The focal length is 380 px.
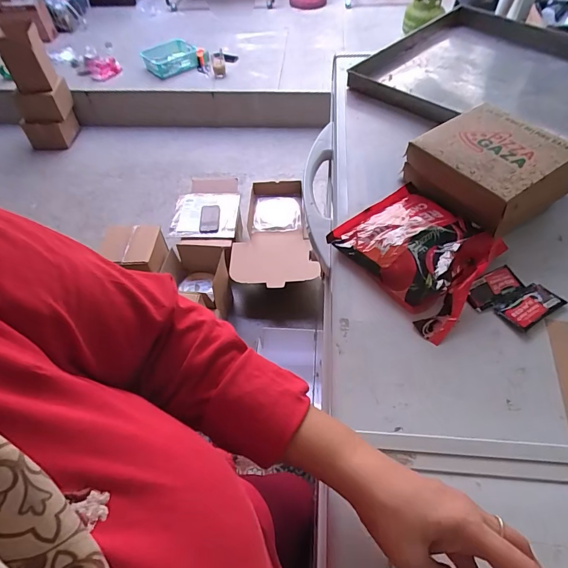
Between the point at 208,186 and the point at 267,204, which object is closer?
the point at 267,204

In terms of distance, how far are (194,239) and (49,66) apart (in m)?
1.608

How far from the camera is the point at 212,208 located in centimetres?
168.0

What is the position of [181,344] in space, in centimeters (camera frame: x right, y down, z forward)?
(-8.2, 4.9, 30.7)

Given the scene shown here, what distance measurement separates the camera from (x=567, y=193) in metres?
0.518

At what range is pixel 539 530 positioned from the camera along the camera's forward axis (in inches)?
11.95

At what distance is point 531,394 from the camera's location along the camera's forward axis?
14.39 inches

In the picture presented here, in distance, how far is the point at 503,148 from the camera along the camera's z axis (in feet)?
1.594

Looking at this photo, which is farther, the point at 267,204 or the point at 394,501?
the point at 267,204

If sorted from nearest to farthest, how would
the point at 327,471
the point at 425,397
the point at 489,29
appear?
1. the point at 327,471
2. the point at 425,397
3. the point at 489,29

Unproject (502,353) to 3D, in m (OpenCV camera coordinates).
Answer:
(0.223, 0.071, 0.391)

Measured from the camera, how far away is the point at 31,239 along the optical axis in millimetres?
227

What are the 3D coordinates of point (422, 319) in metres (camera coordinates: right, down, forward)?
(0.150, 0.038, 0.417)

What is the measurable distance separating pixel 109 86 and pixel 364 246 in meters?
2.635

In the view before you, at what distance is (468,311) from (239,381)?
0.878 ft

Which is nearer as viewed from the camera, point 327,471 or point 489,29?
point 327,471

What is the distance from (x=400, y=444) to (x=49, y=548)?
0.289 metres

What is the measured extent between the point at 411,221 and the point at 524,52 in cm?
62.1

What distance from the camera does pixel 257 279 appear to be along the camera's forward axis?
1472mm

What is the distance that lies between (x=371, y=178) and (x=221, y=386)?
0.428m

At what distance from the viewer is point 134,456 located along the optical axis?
0.185 m

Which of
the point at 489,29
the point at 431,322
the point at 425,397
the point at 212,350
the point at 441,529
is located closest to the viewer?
the point at 441,529

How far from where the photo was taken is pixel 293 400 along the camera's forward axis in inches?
11.89
